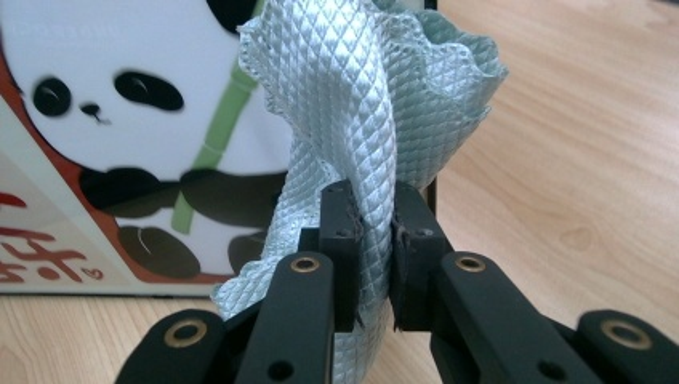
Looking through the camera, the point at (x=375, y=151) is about 3.2in away.
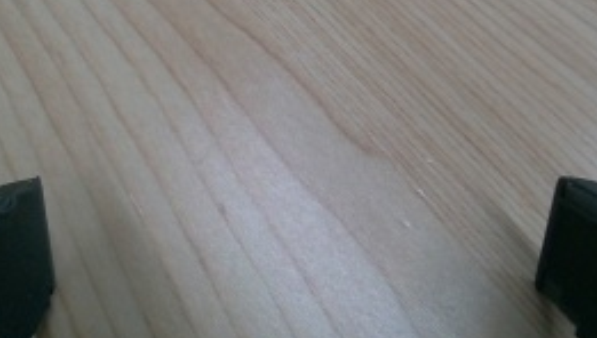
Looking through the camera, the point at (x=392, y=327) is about 3.6in away.
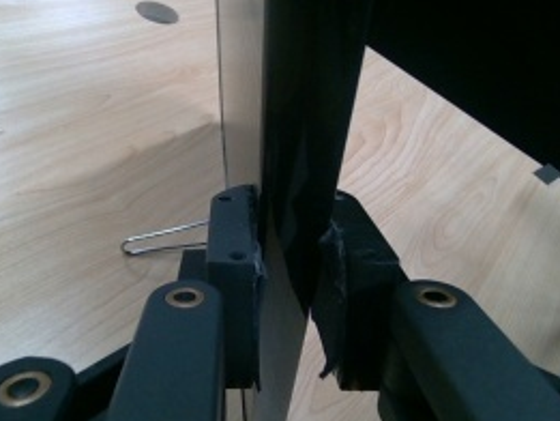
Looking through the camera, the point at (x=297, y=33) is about 2.5in away.
